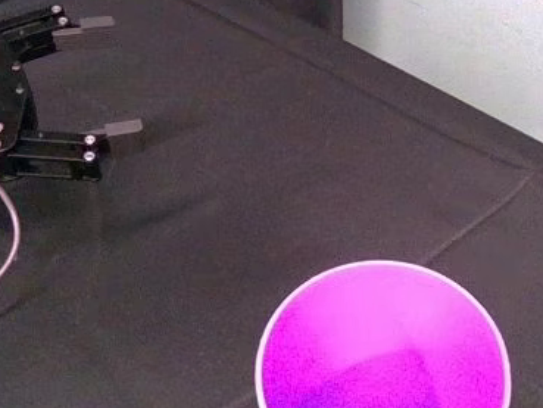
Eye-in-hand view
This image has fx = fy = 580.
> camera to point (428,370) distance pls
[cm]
16.8cm.
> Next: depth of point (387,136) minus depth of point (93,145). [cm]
16.3cm.
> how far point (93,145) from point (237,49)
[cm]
32.2cm.
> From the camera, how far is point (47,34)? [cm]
34.1cm.
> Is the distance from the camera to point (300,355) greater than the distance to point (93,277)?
No.
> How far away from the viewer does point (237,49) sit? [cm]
59.1cm.
